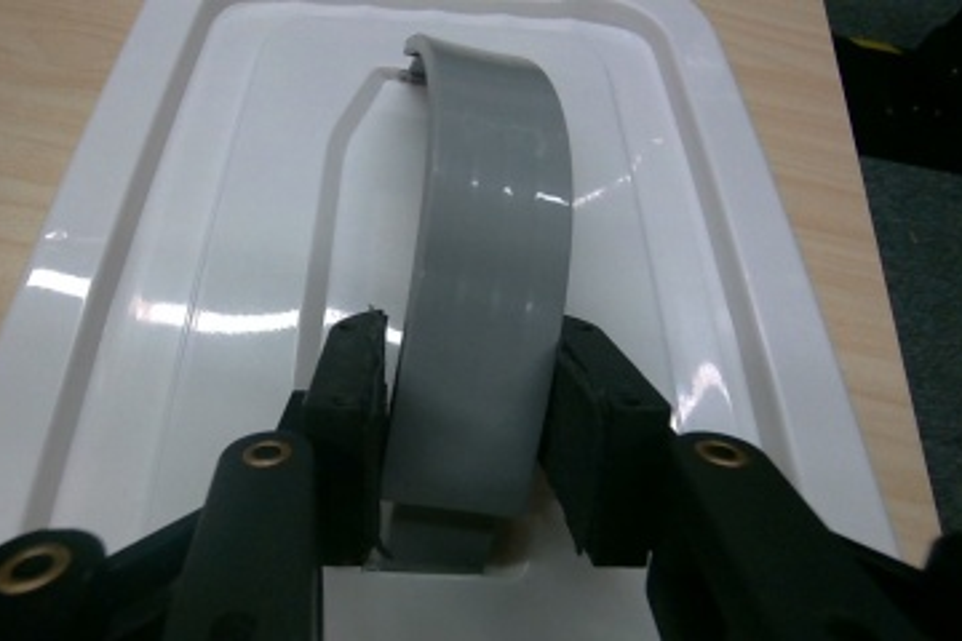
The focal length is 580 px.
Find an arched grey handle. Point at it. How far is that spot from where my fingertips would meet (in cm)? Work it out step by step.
Where the fingertips would meet: pixel (456, 354), depth ≈ 11.2 cm
Arched grey handle: pixel (490, 252), depth ≈ 8.0 cm
Ahead = object depth - fingertip depth = 8.0 - 11.2 = -3.2 cm
Right of the fingertips ≈ 0.2 cm
Down from the fingertips ≈ -1.6 cm
Distance = √(ahead² + right² + down²) = √((-3.2)² + 0.2² + (-1.6)²) = 3.6 cm
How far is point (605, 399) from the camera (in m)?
0.071
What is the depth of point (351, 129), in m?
0.152
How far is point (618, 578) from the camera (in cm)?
10.8
